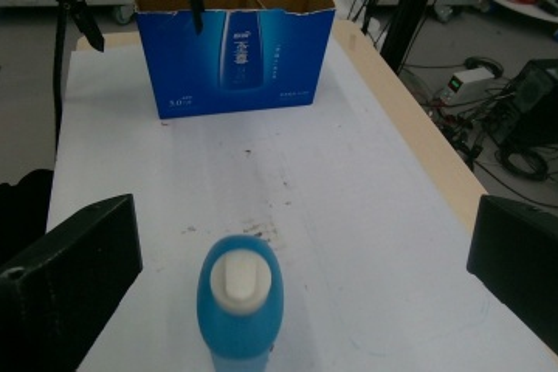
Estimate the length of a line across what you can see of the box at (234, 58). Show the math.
True size: about 24.0 cm
Edges: (146, 58), (321, 58)
Size in the image = 321 - 146 = 175 px
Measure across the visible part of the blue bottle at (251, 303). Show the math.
True size: about 4.9 cm
Edges: (197, 303), (282, 303)
Size in the image = 282 - 197 = 85 px
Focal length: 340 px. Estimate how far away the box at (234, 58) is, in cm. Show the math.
Depth = focal length * true size / size in the image = 340 * 24.0 / 175 = 46.6 cm
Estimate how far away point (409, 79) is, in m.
1.801
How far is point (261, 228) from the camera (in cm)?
41.3
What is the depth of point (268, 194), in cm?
44.5
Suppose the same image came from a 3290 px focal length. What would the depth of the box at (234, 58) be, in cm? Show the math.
Depth = focal length * true size / size in the image = 3290 * 24.0 / 175 = 451.2 cm
